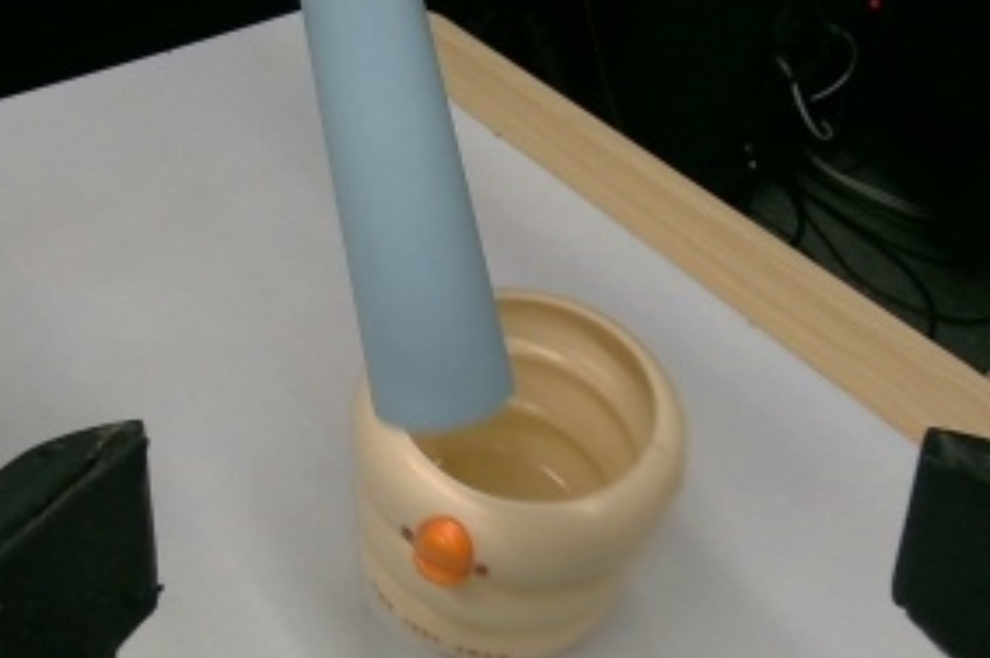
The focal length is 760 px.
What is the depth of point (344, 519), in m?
0.304
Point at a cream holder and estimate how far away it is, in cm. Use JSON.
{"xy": [533, 572], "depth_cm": 20.7}
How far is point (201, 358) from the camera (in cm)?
35.2
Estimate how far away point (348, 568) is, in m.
0.292
